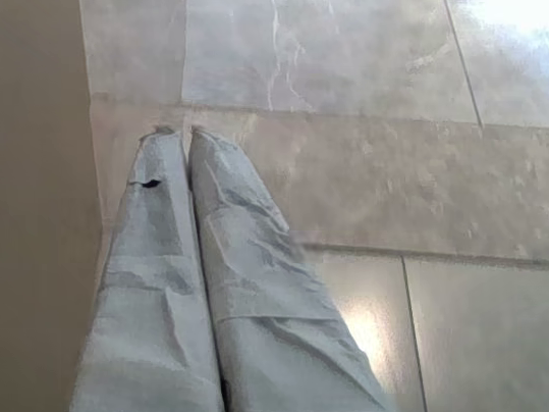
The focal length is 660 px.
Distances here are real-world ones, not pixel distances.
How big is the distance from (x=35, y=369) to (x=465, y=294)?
23.52 inches

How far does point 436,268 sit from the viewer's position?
94.1cm

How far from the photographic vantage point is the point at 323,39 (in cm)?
119.8

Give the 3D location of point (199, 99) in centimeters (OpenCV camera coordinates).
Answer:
(-12.4, -17.1, 107.3)

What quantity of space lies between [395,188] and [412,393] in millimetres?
303

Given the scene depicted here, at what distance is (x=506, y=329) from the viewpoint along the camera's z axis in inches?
35.51

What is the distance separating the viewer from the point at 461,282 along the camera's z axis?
934 mm

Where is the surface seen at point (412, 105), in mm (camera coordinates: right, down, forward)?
(208, -159, 1123)

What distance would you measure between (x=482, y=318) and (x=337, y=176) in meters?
0.27

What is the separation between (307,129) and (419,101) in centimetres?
19.6

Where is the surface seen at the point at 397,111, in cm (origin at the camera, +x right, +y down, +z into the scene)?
(18.4, -14.9, 111.3)

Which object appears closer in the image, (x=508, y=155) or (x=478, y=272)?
(x=478, y=272)

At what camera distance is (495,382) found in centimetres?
85.7

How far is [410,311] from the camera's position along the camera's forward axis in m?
0.90

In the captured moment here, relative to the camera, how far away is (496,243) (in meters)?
0.98

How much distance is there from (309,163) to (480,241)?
9.85 inches

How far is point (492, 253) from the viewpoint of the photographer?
97.1 cm

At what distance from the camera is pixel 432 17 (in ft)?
4.16

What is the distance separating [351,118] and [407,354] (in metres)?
0.39
